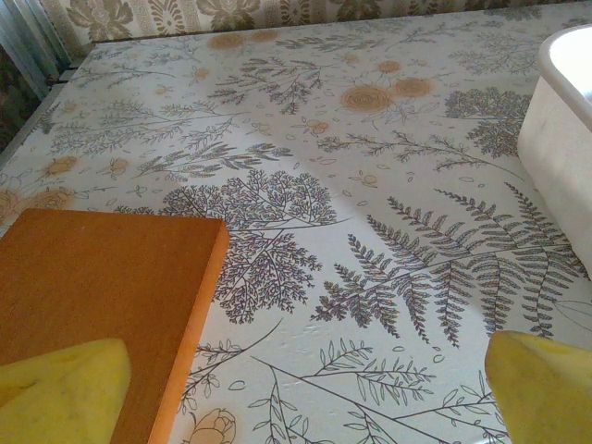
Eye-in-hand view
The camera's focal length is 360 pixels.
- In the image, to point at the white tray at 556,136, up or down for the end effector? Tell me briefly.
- Move up in the image.
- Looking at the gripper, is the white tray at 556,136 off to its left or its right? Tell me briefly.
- Hmm, right.
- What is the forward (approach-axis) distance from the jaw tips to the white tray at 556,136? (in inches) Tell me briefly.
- 4.3 inches from the fingertips.
